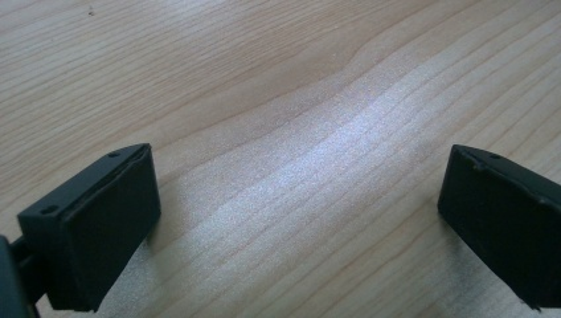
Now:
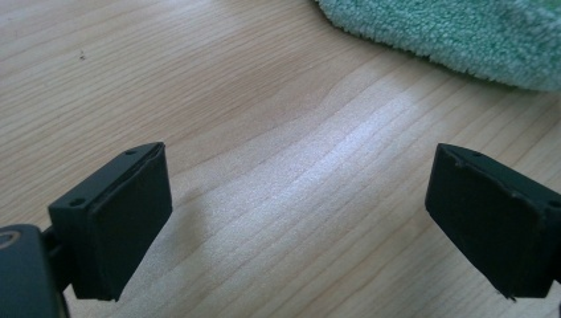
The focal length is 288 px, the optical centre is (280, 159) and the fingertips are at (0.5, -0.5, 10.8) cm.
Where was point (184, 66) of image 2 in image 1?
[201, 24]
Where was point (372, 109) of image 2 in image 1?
[403, 71]
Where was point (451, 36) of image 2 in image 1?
out of view
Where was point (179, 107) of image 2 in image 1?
[195, 65]
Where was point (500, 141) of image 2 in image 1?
[545, 106]
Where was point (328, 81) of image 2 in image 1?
[355, 42]
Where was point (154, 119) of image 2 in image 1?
[168, 77]
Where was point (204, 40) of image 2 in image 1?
out of view
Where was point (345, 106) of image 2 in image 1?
[375, 67]
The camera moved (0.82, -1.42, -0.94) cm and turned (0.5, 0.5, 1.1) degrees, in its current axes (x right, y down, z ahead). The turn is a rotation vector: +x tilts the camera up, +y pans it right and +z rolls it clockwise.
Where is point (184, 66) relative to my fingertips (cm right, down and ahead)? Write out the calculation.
In image 1: (201, 24)
Lens distortion: small
Without the rotation = (201, 24) rotated by (-0.5, -0.5, -1.1) degrees = (196, 28)
Shift in y = 28 − 66 = -38 px
Pixels from centre = 28 − 159 = -131 px
Depth = (focal length × move down − pixels from centre × move ahead) / shift = (288 × (-1.42) − (-131) × (-0.94)) / (-38) = (-408.96 − 123.14) / (-38) = -532.1 / (-38) = 14.0 cm
Right of the camera = (x − centre x) × depth / focal length = (184 − 280) × 14.0 / 288 = -4.7 cm
Down from the camera = (y − centre y) × depth / focal length = (66 − 159) × 14.0 / 288 = -4.5 cm
Offset = (right, down, depth) − fingertips = (-4.7, -4.5, 14.0) − (0.5, -0.5, 10.8) = (-5.2, -4.0, 3.2) cm
Between the fingers? no
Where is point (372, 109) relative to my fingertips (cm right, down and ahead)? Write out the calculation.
In image 1: (403, 71)
Lens distortion: small
Without the rotation = (403, 71) rotated by (-0.5, -0.5, -1.1) degrees = (398, 72)
Shift in y = 72 − 109 = -37 px
Pixels from centre = 72 − 159 = -87 px
Depth = (focal length × move down − pixels from centre × move ahead) / shift = (288 × (-1.42) − (-87) × (-0.94)) / (-37) = (-408.96 − 81.78) / (-37) = -490.74 / (-37) = 13.3 cm
Right of the camera = (x − centre x) × depth / focal length = (372 − 280) × 13.3 / 288 = 4.2 cm
Down from the camera = (y − centre y) × depth / focal length = (109 − 159) × 13.3 / 288 = -2.3 cm
Offset = (right, down, depth) − fingertips = (4.2, -2.3, 13.3) − (0.5, -0.5, 10.8) = (3.7, -1.8, 2.5) cm
Between the fingers? no
